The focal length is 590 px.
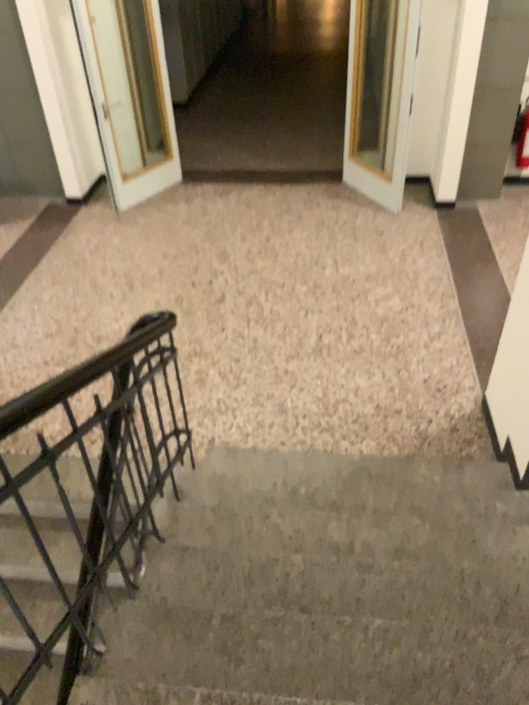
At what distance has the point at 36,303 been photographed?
4.68m

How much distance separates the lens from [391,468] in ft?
9.96

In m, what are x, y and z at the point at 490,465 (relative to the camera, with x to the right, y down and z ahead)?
(1.16, 0.62, 3.04)

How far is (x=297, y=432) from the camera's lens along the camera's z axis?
3.49 metres

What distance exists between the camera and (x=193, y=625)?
1.87m

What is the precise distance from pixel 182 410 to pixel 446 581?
121 centimetres

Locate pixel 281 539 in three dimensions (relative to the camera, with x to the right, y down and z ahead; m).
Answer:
(0.07, 0.79, 2.39)

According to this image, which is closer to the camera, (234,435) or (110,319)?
(234,435)

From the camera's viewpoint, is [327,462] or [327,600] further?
[327,462]

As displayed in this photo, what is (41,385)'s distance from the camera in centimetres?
184

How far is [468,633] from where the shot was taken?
1.84 metres

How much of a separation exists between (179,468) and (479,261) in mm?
3282

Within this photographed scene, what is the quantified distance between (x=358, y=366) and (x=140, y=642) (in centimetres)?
250

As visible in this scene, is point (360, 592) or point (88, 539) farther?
point (88, 539)

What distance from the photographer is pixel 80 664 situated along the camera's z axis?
173 centimetres

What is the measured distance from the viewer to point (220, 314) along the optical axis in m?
4.50

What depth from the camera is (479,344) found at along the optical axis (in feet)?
13.4

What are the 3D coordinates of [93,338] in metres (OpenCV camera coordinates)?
(-1.23, -0.05, 4.31)

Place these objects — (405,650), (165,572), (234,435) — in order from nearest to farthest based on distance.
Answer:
(405,650) → (165,572) → (234,435)

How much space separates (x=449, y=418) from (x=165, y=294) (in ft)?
7.79

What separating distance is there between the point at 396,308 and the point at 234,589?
2.87m

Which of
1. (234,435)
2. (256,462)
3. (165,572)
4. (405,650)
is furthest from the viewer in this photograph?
(234,435)

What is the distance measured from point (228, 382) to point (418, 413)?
1.22 metres
